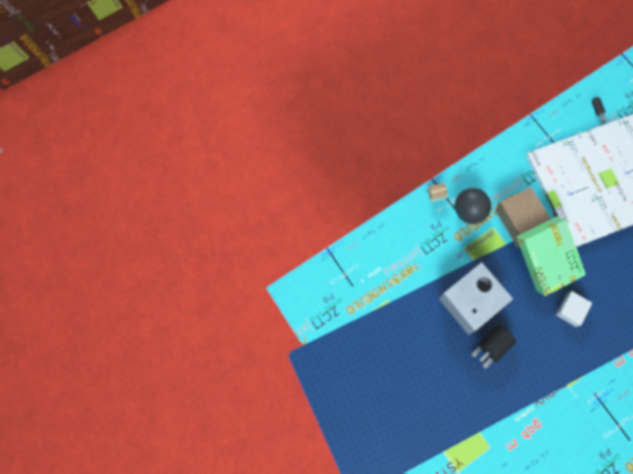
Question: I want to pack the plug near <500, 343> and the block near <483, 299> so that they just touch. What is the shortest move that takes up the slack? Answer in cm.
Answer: Around 1.4 cm.

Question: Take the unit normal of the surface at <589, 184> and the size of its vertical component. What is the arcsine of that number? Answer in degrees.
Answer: Around 90 deg.

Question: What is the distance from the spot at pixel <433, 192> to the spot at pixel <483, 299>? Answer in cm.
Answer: Around 18.5 cm.

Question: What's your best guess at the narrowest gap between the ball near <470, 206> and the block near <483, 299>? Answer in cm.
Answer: Around 6.7 cm.

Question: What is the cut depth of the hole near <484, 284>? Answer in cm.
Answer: Around 3.3 cm.

